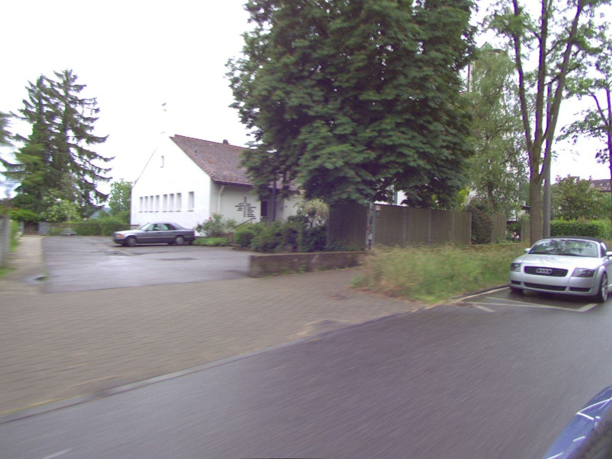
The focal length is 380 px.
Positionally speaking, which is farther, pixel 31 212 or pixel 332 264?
pixel 31 212

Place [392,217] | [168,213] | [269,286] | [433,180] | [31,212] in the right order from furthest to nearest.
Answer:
1. [31,212]
2. [168,213]
3. [433,180]
4. [392,217]
5. [269,286]

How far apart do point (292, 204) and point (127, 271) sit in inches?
771

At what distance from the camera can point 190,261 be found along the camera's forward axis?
512 inches

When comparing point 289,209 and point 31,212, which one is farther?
point 31,212

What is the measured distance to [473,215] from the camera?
19447mm

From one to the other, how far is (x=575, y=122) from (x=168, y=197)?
2995 cm

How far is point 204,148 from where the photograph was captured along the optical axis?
2933 cm

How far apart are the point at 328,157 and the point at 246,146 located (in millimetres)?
4412

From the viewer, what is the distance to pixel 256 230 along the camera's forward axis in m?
19.8

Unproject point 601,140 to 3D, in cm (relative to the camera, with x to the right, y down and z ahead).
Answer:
(2204, -642, 2969)

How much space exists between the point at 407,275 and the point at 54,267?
972cm

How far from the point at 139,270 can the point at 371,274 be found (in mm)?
6382

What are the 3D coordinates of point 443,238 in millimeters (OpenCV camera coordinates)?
(6051, 364, 17173)

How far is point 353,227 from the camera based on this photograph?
1437 centimetres

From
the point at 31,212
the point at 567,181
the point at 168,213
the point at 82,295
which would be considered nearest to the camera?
the point at 82,295

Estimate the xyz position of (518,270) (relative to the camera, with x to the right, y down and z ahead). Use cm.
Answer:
(477, 88, 884)

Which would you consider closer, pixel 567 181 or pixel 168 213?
pixel 168 213

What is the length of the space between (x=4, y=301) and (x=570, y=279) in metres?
10.6

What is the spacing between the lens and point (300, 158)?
1276cm

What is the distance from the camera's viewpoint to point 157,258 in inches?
560

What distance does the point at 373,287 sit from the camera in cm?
875

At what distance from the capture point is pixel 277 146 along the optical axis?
47.9ft
